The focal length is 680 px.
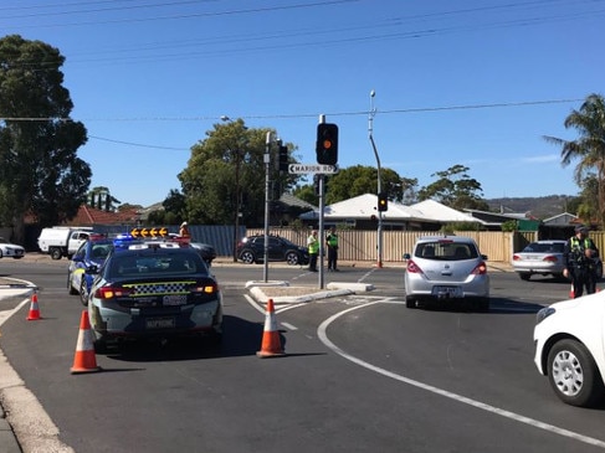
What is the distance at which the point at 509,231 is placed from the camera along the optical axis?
40117mm

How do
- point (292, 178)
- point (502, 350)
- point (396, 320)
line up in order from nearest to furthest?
point (502, 350), point (396, 320), point (292, 178)

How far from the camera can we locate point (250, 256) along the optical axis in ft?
115

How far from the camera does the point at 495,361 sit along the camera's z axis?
879 centimetres

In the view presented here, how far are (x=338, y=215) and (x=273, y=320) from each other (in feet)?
144

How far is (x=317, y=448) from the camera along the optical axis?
5.31 m

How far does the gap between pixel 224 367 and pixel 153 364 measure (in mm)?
974

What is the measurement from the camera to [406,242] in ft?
130

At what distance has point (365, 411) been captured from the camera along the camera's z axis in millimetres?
6369

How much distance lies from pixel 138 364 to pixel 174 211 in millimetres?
49033

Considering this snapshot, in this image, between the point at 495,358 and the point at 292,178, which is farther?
the point at 292,178

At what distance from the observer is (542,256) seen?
23328 mm

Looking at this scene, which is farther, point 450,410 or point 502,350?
point 502,350

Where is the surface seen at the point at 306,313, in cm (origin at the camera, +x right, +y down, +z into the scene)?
(7, 175, 1370)

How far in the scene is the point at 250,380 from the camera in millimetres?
7634

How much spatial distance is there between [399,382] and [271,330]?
2.20m

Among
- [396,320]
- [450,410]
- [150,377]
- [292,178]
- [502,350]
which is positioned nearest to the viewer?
[450,410]

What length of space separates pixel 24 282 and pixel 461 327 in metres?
15.1

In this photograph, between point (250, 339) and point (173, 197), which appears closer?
point (250, 339)

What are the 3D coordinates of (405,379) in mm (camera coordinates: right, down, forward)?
(1165, 1730, 7724)

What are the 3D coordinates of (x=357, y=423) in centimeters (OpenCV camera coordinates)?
(48, 173, 597)

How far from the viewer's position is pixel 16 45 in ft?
168

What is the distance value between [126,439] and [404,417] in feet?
8.03
